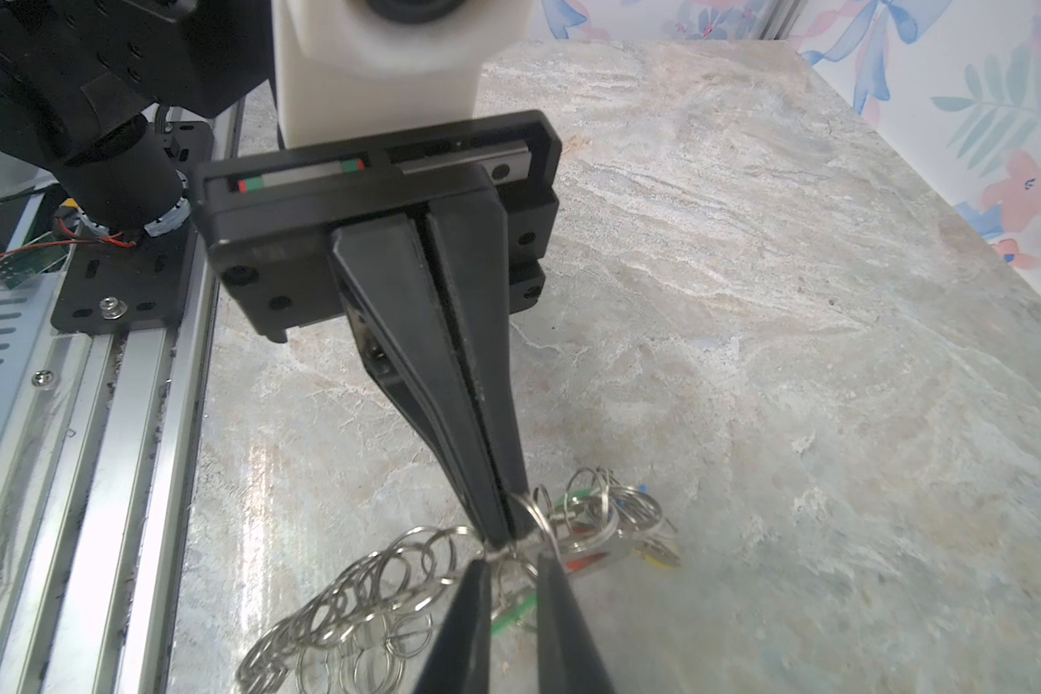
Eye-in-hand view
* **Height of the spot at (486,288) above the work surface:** 18.0 cm.
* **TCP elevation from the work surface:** 16.2 cm.
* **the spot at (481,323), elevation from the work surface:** 17.7 cm.
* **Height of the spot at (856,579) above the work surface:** 0.0 cm.
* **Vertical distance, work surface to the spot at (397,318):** 17.9 cm.
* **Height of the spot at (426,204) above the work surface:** 18.7 cm.
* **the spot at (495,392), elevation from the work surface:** 17.1 cm.
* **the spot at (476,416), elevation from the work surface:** 16.7 cm.
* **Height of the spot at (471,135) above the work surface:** 18.8 cm.
